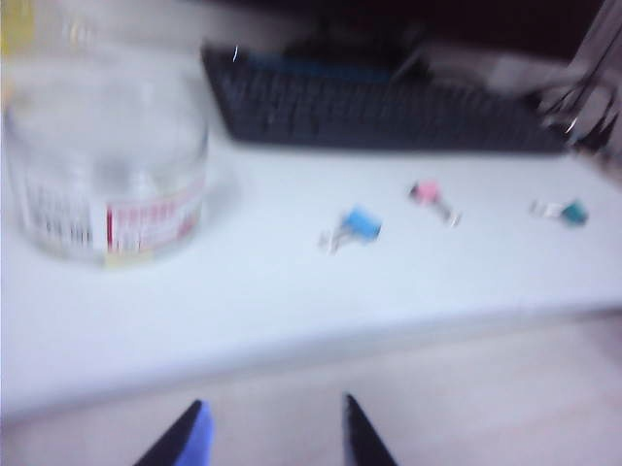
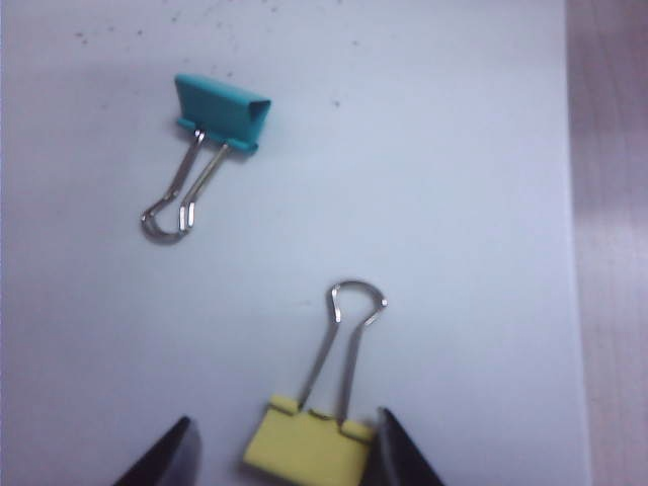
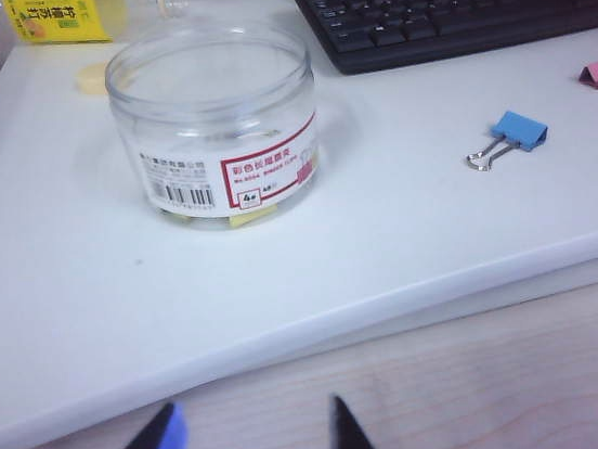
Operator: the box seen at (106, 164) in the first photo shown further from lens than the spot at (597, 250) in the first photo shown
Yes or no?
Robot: No
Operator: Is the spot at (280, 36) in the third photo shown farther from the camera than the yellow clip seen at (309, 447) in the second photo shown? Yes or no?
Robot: Yes
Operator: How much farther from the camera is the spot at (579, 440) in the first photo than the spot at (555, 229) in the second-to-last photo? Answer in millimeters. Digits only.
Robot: 189
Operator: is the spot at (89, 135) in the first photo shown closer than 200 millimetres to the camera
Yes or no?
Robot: No
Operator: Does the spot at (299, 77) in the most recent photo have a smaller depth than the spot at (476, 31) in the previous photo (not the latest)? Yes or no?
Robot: No
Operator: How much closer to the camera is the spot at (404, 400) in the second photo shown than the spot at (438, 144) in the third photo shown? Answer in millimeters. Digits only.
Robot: 177
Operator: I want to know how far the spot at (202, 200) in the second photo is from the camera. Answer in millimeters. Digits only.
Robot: 125
